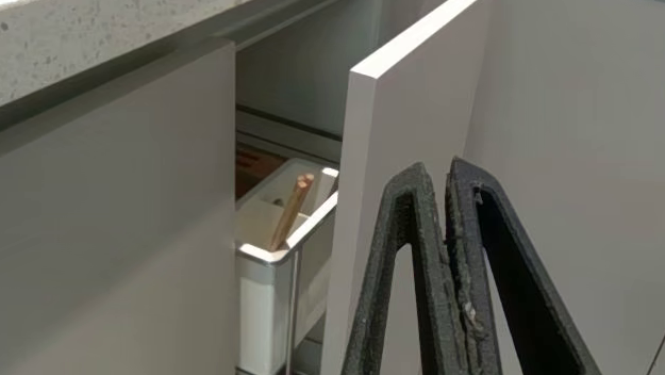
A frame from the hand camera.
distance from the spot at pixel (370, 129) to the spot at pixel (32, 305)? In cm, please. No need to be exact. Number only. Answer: 22
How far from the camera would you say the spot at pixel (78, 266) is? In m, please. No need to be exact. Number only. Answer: 0.39
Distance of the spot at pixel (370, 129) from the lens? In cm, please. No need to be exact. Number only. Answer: 45
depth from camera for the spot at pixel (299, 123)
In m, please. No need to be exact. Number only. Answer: 0.82
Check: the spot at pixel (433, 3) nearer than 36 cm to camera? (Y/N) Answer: N
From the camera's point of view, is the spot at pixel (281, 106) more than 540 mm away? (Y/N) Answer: Y
